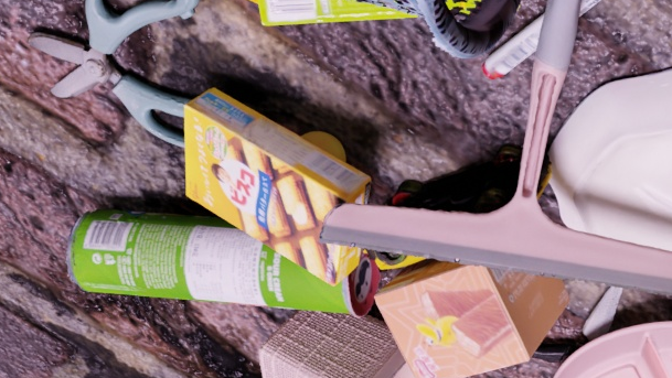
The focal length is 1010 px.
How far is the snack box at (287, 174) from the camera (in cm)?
70.1
